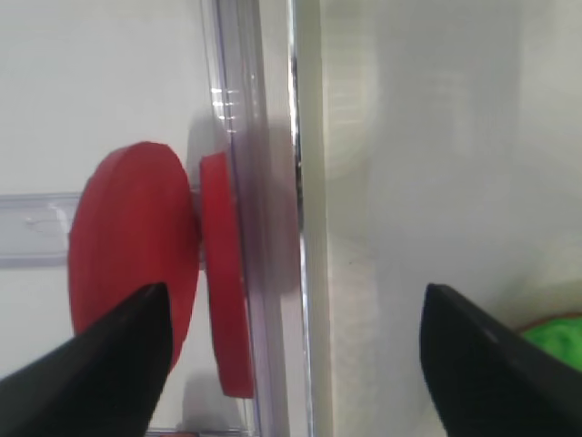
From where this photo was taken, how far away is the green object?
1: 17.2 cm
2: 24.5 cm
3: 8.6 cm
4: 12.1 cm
1

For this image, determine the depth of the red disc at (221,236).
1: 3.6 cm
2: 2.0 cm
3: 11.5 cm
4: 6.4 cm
3

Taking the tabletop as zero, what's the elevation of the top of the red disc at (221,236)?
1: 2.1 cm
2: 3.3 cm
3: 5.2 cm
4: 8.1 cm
4

